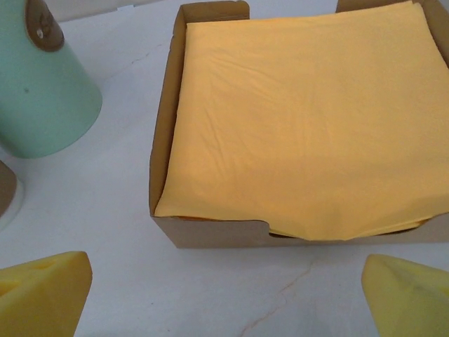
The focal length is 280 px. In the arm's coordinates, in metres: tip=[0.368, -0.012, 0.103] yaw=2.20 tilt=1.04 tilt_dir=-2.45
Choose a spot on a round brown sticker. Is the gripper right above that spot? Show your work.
Round brown sticker: pixel (44, 24)
Where the gripper would land: (240, 300)
Error right in the image ≈ -0.134 m
Error up in the image ≈ 0.172 m
Image right, in the arm's axes = (cos(yaw), sin(yaw)) = (cos(2.20), sin(2.20)) = (-0.589, 0.808)
Image up, in the arm's axes = (-sin(yaw), cos(yaw)) = (-0.808, -0.589)
Move = error right × image right + error up × image up = -0.134 × (-0.589, 0.808) + 0.172 × (-0.808, -0.589) = (-0.060, -0.210) m
New position = tip + move = (0.368, -0.012) + (-0.060, -0.210) = (0.308, -0.222) m
Distance to move = √((-0.060)² + (-0.210)²) = 0.218 m
Lined up (within 0.02 m)? 0.218 ≥ 0.02, so no
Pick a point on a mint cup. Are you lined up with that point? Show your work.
Mint cup: pixel (42, 92)
Where the gripper would land: (240, 300)
Error right in the image ≈ -0.145 m
Error up in the image ≈ 0.136 m
Image right, in the arm's axes = (cos(yaw), sin(yaw)) = (cos(2.20), sin(2.20)) = (-0.589, 0.808)
Image up, in the arm's axes = (-sin(yaw), cos(yaw)) = (-0.808, -0.589)
Move = error right × image right + error up × image up = -0.145 × (-0.589, 0.808) + 0.136 × (-0.808, -0.589) = (-0.024, -0.197) m
New position = tip + move = (0.368, -0.012) + (-0.024, -0.197) = (0.344, -0.209) m
Distance to move = √((-0.024)² + (-0.197)²) = 0.198 m
Lined up (within 0.02 m)? 0.198 ≥ 0.02, so no
